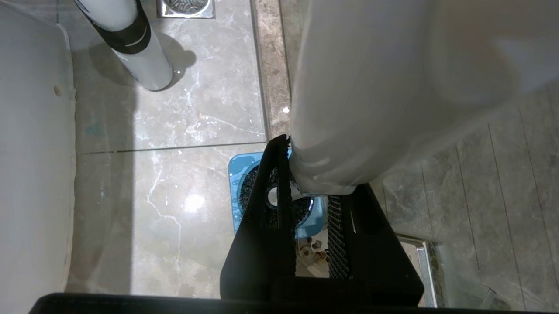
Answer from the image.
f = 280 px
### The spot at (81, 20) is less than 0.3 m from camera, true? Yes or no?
no

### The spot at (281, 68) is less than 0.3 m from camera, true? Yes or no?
no

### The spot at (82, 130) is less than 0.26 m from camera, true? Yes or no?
no

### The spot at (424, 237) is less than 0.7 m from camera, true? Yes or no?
yes

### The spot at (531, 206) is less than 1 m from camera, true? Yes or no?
yes

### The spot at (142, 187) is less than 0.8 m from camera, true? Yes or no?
yes

